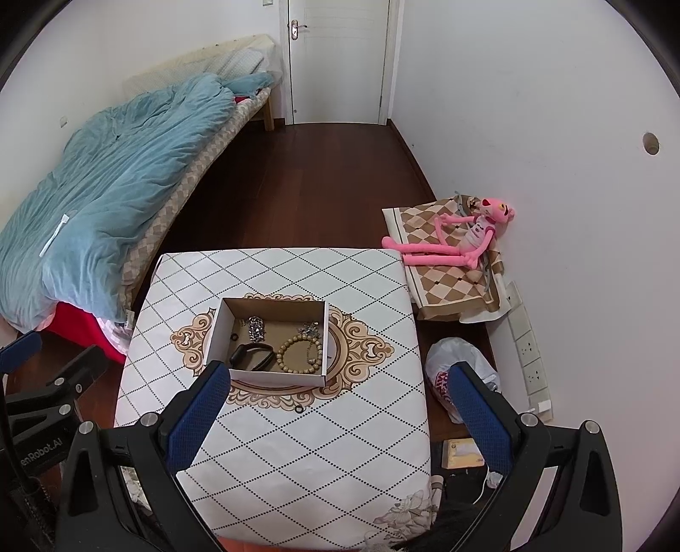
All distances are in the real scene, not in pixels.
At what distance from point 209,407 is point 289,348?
0.350 m

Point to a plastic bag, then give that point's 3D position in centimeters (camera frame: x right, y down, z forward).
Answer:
(452, 353), at (36.8, 21.0, 77.5)

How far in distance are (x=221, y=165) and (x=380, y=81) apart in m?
1.515

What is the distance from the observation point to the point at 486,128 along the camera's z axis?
2.341ft

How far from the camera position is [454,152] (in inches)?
39.82

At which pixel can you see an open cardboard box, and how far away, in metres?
(219, 327), 0.393 metres

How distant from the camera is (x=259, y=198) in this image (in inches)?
54.83

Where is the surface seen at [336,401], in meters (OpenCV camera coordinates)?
(-0.003, 0.178, 0.385)

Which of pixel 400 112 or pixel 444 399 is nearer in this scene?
pixel 444 399

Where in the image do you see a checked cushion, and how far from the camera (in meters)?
[446, 276], 0.812 meters

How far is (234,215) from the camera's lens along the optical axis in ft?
4.280

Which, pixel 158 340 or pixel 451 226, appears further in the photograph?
pixel 451 226

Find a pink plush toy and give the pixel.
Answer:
[459,242]

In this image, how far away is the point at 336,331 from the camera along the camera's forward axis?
1.490ft

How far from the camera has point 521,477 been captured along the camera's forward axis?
0.137 feet

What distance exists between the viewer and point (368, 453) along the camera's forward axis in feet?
1.107

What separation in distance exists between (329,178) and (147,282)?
120.8cm

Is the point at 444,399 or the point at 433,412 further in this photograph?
the point at 433,412

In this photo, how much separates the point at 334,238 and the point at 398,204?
45.7cm

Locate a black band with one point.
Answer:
(251, 356)

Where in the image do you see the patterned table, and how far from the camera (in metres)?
[340,446], 0.344 metres

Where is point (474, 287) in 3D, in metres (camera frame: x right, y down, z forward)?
(0.444, -0.003, 0.779)

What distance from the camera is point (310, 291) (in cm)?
50.1
